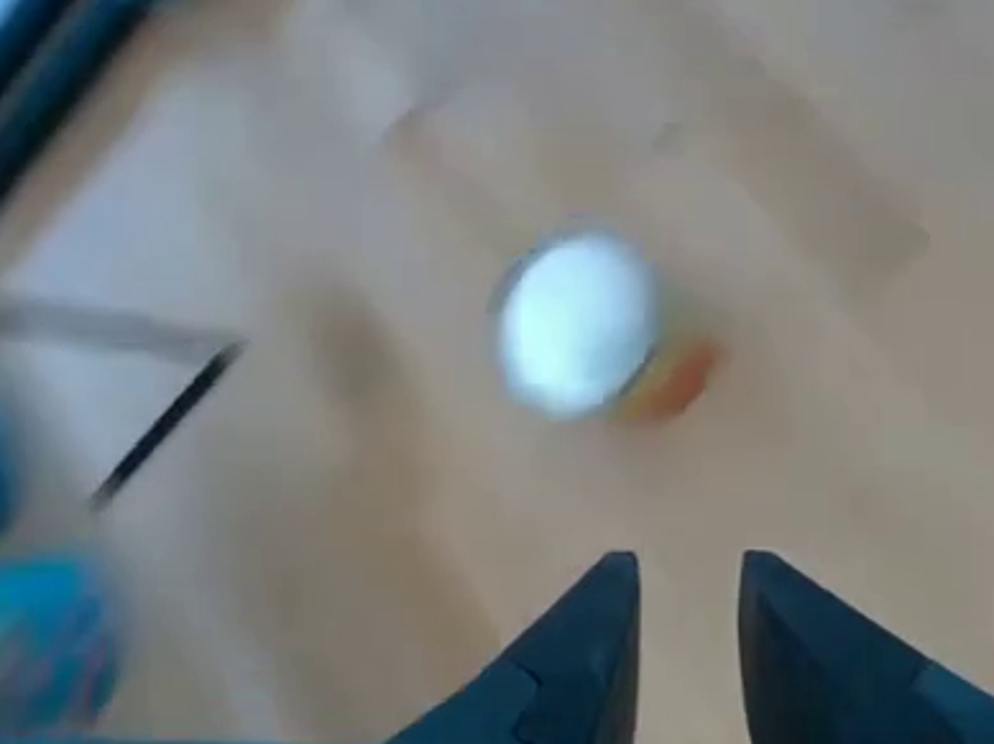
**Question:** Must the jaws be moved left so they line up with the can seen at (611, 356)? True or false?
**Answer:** true

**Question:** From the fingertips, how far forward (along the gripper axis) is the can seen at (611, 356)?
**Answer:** about 19.7cm

